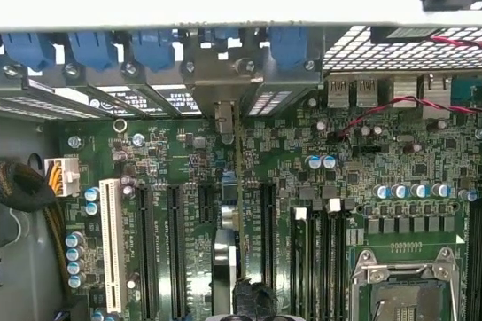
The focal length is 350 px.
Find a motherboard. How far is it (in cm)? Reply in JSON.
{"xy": [350, 223], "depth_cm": 23.6}
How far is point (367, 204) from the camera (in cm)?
23.5
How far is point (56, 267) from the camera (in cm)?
23.0
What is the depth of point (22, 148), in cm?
19.9
